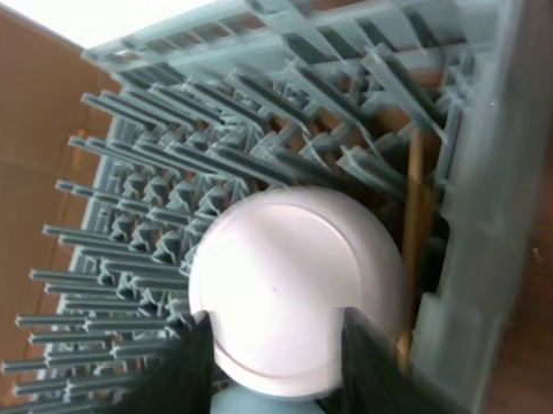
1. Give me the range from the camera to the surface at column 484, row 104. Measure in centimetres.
13.7
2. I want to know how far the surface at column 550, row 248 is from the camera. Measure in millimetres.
197
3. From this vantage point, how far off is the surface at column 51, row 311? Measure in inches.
24.0
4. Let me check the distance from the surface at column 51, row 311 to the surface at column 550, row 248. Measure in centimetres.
67.7
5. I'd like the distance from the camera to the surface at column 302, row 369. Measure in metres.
0.168
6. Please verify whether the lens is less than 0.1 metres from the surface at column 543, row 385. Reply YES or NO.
NO
